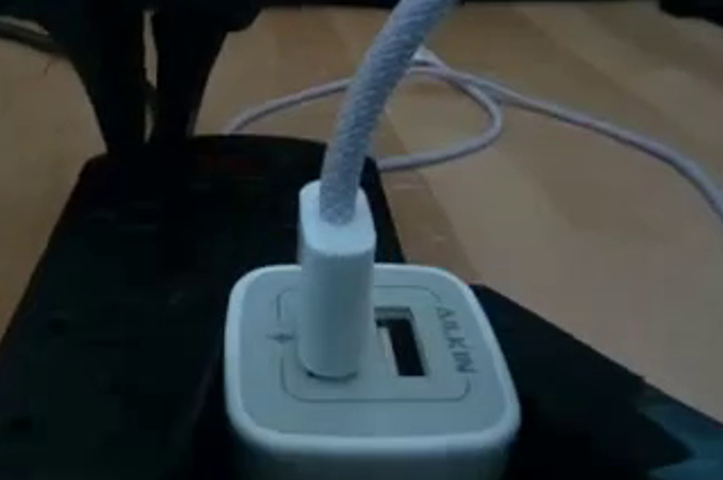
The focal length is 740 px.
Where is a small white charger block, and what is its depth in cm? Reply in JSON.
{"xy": [372, 447], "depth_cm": 7.3}
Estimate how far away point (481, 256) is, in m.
0.236
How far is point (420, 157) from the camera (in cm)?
29.7
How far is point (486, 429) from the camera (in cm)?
7.4
